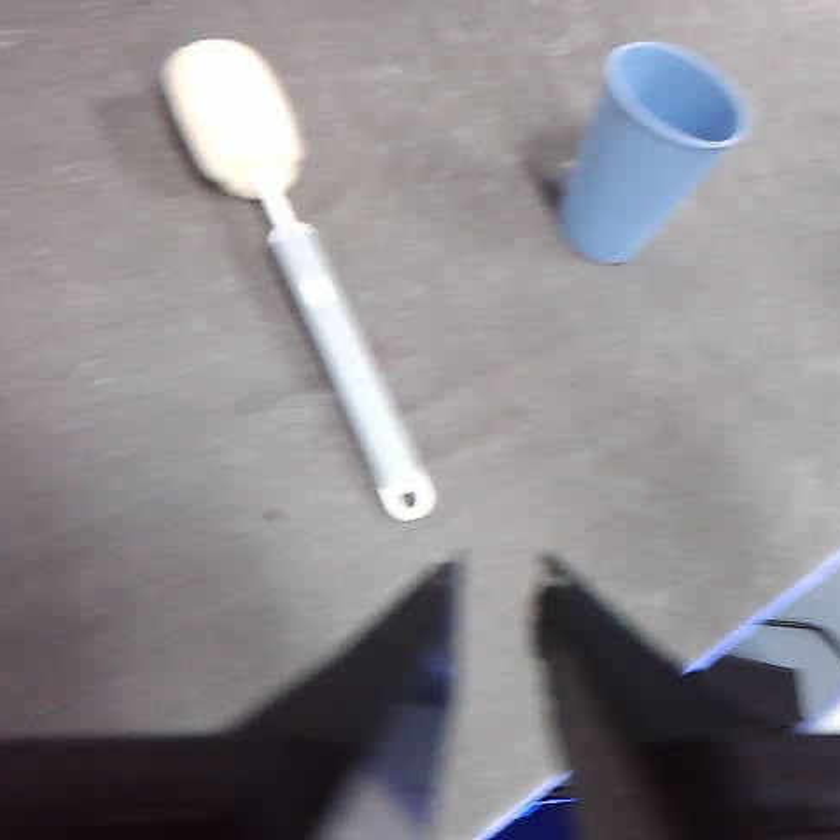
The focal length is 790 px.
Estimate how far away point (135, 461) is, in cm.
33.0
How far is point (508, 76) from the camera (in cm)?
55.5
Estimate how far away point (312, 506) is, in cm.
34.6
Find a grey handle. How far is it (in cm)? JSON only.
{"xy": [403, 485], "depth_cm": 36.2}
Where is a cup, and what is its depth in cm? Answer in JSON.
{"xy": [632, 170], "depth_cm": 43.2}
